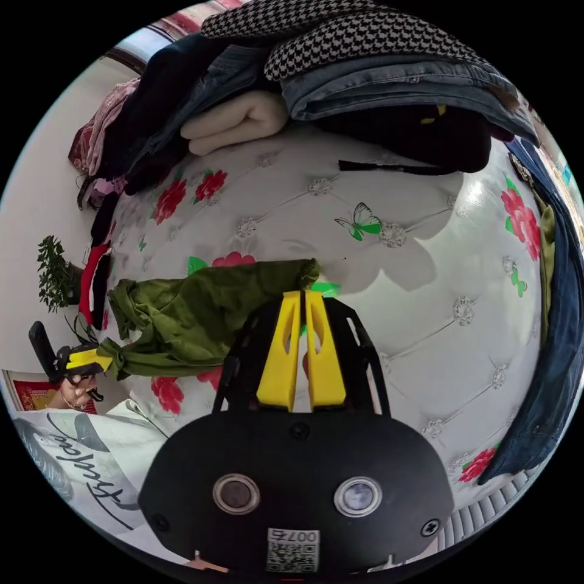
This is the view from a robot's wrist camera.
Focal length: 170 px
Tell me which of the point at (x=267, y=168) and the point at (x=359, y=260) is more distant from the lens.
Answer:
the point at (x=267, y=168)
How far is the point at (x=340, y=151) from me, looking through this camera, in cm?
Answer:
about 16.2cm
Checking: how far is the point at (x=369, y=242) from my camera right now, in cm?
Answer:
about 14.4cm
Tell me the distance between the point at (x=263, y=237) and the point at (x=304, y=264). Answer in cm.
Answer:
about 6.2cm
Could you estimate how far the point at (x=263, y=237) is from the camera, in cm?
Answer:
about 18.1cm
